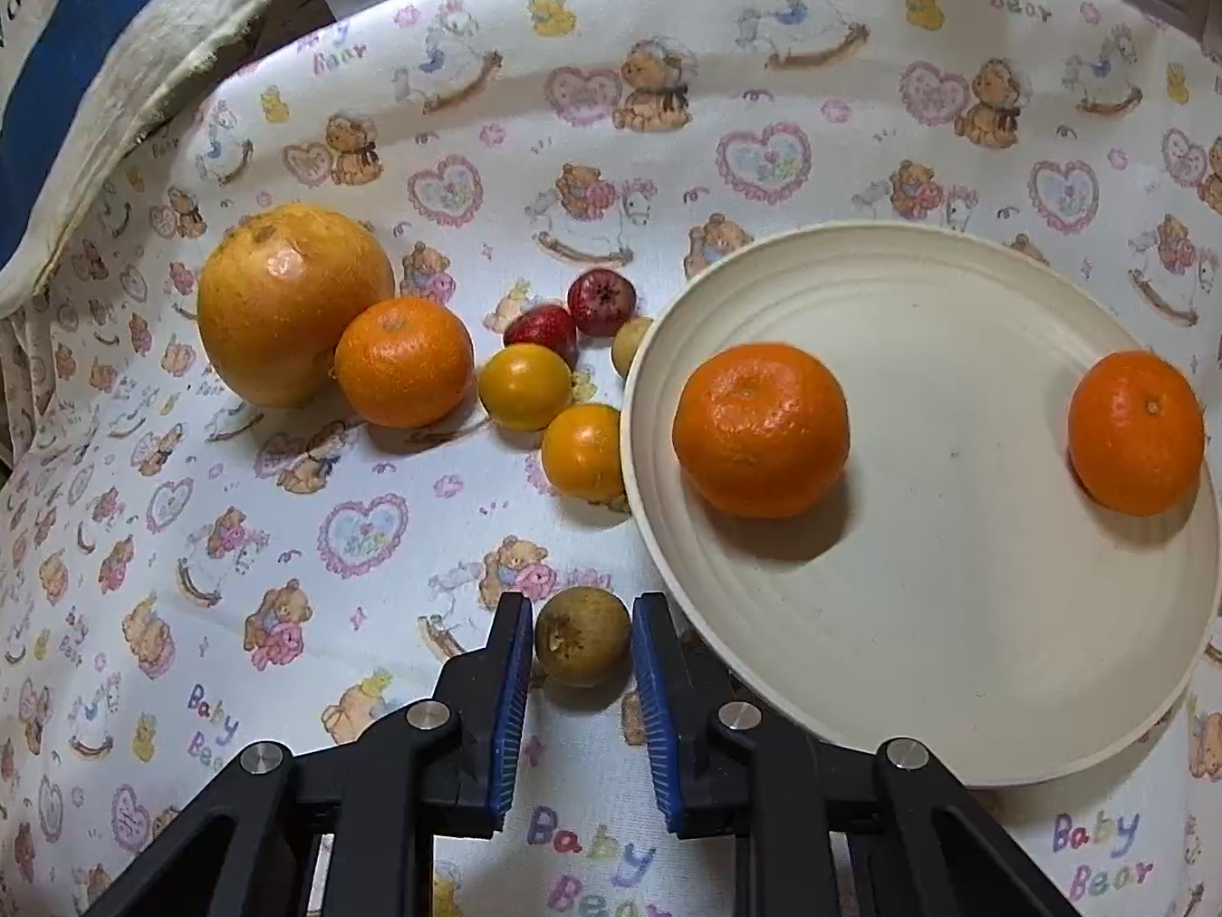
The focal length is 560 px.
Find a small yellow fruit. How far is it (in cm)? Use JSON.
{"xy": [526, 380], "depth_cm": 17.4}
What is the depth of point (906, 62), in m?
0.13
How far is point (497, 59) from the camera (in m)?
0.16
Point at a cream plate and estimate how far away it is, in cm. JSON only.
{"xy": [954, 600], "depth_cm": 11.6}
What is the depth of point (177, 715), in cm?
14.6
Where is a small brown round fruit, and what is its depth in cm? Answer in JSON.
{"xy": [582, 629], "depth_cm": 11.7}
